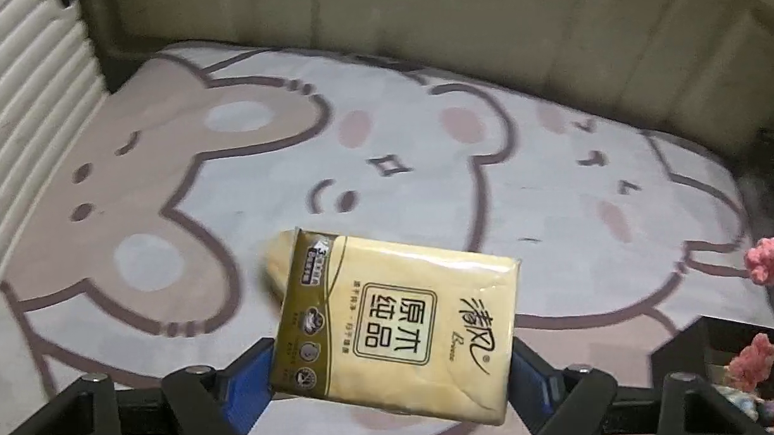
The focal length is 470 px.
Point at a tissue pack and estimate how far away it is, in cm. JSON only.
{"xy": [397, 322], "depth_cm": 13.5}
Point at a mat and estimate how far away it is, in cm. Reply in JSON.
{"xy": [549, 180], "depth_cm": 42.7}
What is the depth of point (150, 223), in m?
0.351
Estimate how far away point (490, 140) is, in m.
0.443
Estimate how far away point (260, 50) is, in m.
0.474
